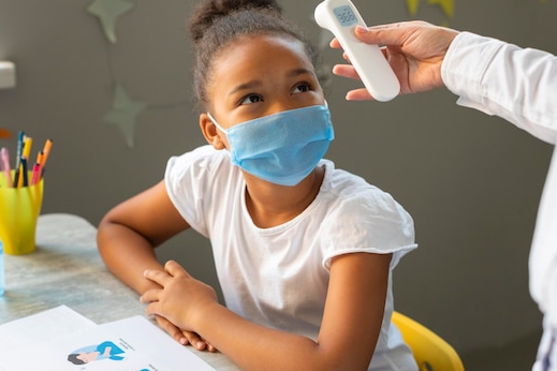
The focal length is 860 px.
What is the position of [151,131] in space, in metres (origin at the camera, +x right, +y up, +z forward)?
(-0.31, 0.13, 2.11)

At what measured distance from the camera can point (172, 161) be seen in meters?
1.63

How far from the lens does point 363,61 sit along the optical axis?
1223mm

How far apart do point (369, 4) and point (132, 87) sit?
741 millimetres

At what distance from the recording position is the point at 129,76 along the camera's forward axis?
203 cm

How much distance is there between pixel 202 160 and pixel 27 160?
1.22 ft

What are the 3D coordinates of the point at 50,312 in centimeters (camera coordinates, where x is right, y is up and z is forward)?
(-36, -20, 137)

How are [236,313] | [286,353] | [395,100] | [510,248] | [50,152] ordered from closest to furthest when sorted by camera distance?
1. [286,353]
2. [236,313]
3. [50,152]
4. [395,100]
5. [510,248]

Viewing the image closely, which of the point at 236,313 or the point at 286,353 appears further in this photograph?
the point at 236,313

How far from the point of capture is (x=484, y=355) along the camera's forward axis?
3.11 meters

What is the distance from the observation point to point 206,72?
1460mm

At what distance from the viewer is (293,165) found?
1.35 m

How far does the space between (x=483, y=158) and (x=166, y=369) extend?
6.22ft

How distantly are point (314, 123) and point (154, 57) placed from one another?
0.82 meters

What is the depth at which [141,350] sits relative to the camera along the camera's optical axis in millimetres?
1239

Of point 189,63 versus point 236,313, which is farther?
point 189,63

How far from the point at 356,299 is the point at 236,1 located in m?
0.61

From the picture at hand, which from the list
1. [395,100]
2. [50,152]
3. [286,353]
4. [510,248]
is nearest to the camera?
[286,353]

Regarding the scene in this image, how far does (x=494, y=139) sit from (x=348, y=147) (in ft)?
2.11

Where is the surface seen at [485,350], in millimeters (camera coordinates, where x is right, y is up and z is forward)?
(759, -604, 3127)

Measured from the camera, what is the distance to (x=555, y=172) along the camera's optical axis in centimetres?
76

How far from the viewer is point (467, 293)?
3.00 metres

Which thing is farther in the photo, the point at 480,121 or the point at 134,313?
the point at 480,121
